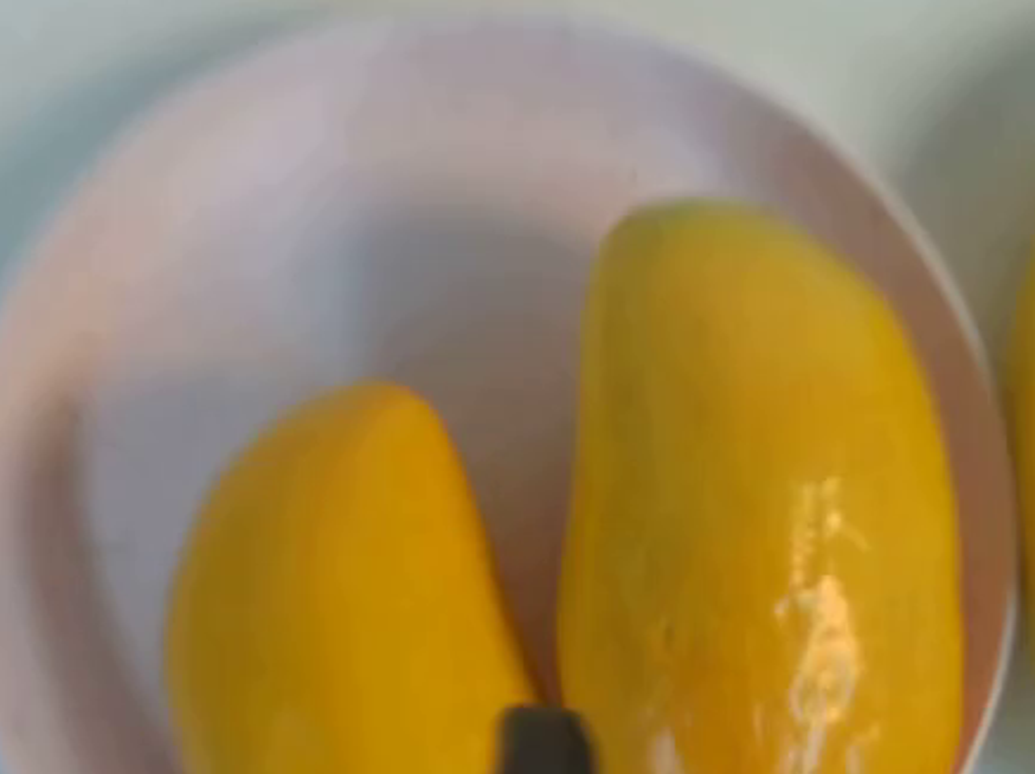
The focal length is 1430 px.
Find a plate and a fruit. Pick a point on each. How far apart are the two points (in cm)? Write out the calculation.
Plate: pixel (377, 197), depth ≈ 26.1 cm
Fruit: pixel (761, 630), depth ≈ 20.7 cm
Gap in the image plane ≈ 9.4 cm
Depth gap = 26.1 − 20.7 = 5.4 cm
Total distance = √(gap in the image plane² + depth gap²) = √(9.4² + 5.4²) = 10.8 cm
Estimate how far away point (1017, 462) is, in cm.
26.3
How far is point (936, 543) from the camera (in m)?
0.22
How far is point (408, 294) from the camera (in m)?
0.27
